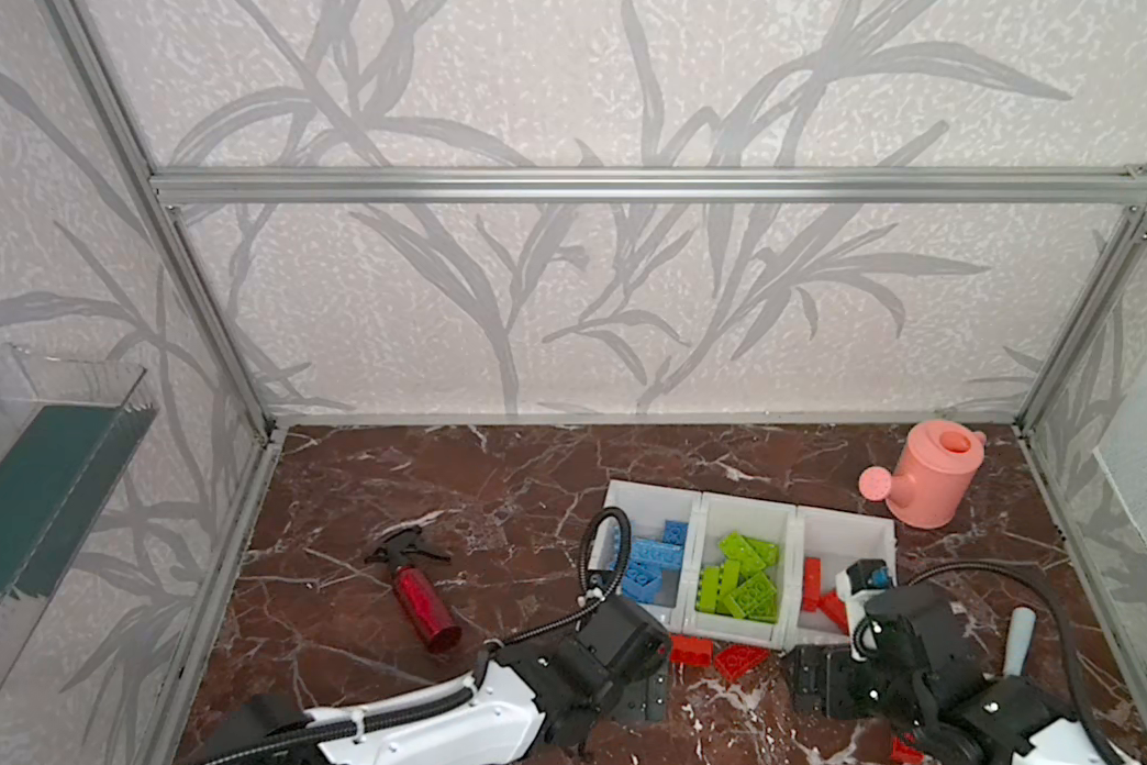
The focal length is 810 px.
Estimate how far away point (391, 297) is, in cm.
110.6
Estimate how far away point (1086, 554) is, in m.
1.133
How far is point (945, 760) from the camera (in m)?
0.611
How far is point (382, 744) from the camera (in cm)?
49.4
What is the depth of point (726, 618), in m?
0.967
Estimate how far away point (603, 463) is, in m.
1.185
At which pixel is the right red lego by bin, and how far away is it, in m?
(733, 663), 0.953 m
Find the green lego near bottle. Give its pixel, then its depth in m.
(710, 578), 1.013 m
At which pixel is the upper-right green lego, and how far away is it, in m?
(736, 546), 1.058 m
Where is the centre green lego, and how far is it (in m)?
(757, 598), 0.982 m
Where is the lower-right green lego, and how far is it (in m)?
(731, 602), 0.968 m
